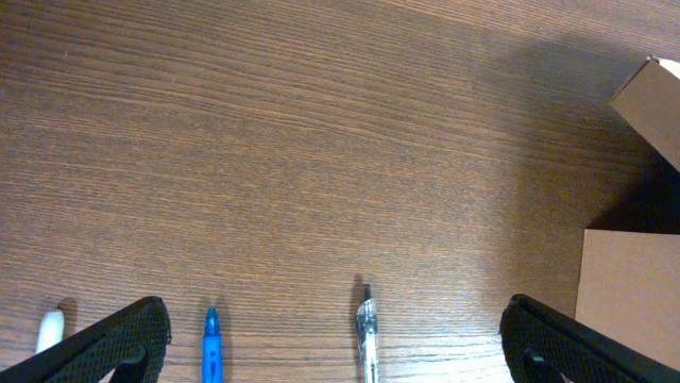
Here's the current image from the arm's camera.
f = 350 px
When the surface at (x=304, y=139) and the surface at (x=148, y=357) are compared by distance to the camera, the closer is the surface at (x=148, y=357).
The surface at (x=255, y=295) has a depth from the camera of 230 mm.
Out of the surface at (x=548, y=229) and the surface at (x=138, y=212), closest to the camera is the surface at (x=138, y=212).
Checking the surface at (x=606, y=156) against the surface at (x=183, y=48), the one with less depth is the surface at (x=183, y=48).
